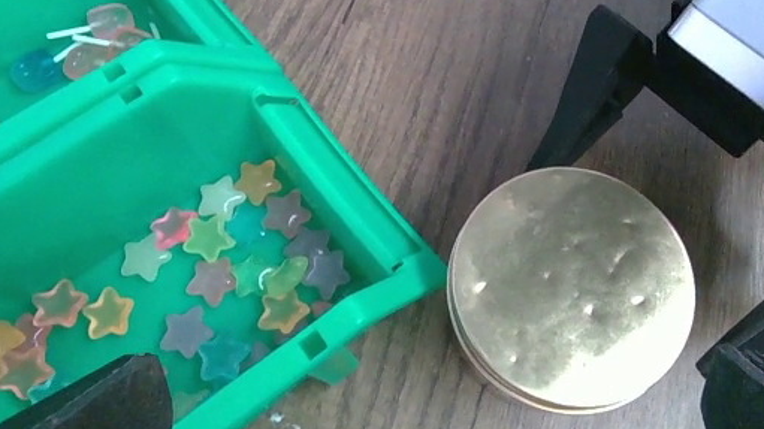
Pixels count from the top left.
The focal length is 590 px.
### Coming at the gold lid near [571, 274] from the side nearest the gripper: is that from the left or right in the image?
left

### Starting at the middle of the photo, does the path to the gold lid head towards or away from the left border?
away from

